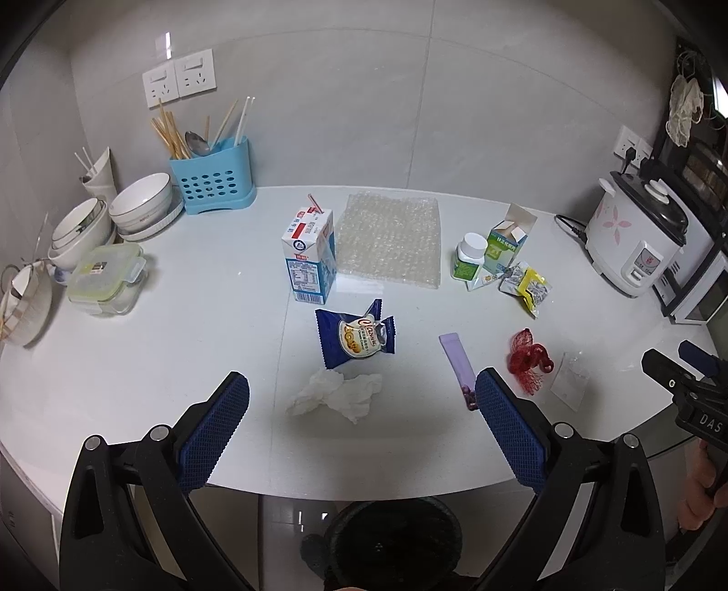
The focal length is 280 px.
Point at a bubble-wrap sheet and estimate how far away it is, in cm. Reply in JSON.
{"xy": [387, 238], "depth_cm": 45.1}
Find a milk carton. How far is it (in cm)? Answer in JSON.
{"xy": [309, 249], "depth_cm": 29.5}
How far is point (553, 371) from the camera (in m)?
0.32
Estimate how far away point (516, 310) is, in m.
0.39
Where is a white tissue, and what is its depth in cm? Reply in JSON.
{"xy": [350, 397], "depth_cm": 29.4}
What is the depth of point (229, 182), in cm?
45.7
